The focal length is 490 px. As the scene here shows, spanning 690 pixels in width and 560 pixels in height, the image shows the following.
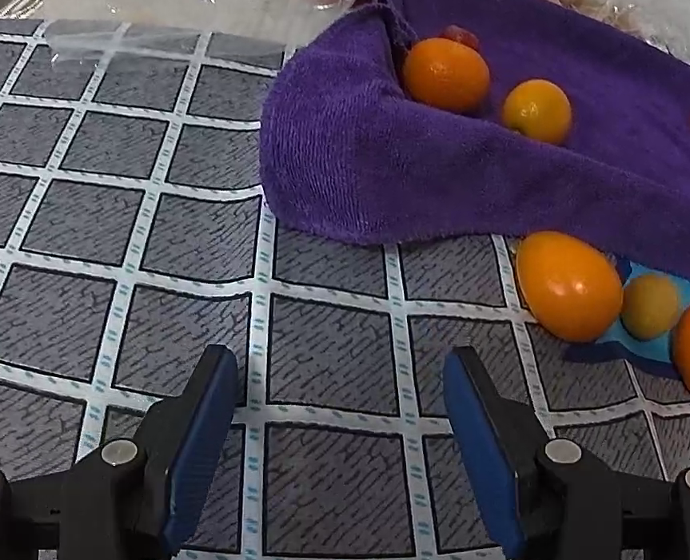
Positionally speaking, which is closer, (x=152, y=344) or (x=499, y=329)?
(x=152, y=344)

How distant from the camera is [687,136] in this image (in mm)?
271

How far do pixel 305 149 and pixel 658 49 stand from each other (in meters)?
0.349

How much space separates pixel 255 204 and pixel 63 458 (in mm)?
100

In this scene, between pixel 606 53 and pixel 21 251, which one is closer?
pixel 21 251

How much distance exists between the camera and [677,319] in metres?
0.153

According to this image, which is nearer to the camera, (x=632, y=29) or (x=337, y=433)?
(x=337, y=433)

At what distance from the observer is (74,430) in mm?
106

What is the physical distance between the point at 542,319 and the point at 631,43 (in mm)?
278

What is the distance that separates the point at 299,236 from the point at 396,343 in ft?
0.151

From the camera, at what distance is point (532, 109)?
0.190 metres

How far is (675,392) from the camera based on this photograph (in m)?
0.150

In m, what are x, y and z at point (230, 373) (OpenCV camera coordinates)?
(-0.026, 0.022, 0.109)

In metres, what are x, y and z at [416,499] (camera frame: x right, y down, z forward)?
(0.018, 0.056, 0.115)

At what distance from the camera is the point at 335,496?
110mm

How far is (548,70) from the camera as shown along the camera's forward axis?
27.6 centimetres

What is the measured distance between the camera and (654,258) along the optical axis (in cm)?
18.1
